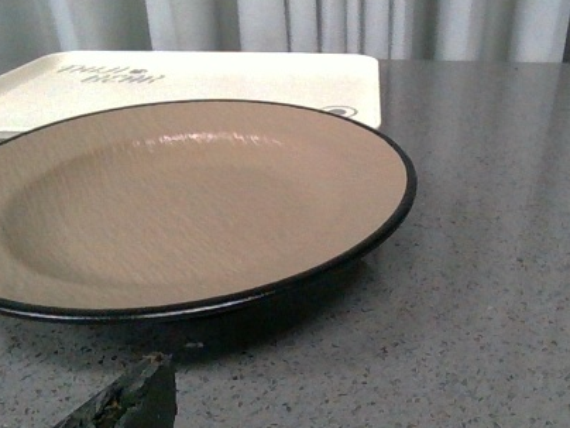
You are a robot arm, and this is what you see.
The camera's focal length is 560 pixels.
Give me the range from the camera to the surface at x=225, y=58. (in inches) 27.6 in
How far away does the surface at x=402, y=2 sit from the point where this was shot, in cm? 66.6 cm
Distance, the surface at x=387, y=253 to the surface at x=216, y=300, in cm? 13.7 cm
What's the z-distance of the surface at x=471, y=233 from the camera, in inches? 12.2 in
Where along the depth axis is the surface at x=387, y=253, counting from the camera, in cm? 29.5 cm
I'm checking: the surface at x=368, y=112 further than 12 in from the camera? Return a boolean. true
